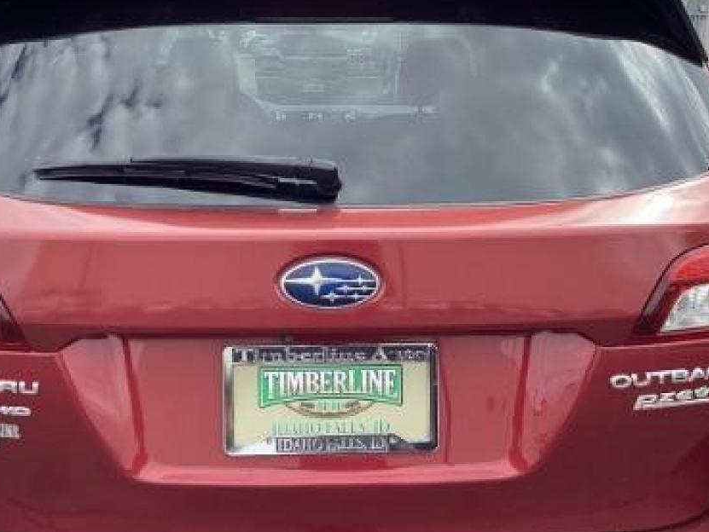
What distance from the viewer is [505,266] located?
2015 millimetres

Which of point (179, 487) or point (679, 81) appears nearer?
point (179, 487)

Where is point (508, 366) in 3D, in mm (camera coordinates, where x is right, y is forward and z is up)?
(269, 2044, -176)

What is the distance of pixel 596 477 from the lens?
208 cm

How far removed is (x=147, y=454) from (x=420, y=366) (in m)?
0.50

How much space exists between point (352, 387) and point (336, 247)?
0.25 m

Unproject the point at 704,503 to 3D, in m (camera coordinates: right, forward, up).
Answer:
(0.64, 2.13, -0.44)

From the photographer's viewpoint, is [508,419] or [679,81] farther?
[679,81]

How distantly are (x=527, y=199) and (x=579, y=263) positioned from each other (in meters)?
0.17

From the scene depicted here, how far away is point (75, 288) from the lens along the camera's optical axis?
2.00 meters

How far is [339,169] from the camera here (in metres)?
2.13

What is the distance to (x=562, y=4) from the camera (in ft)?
7.89

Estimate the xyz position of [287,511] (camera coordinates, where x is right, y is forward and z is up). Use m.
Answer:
(-0.12, 2.05, -0.43)

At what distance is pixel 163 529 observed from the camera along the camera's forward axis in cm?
205

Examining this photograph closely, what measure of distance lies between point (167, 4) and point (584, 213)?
36.4 inches

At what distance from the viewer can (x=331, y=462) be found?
6.73 ft

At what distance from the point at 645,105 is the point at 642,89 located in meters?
0.04

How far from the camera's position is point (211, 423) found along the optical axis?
203cm

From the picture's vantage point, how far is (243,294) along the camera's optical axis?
1.98 meters

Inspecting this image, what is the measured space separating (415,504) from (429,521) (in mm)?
42

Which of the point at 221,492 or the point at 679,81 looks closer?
the point at 221,492
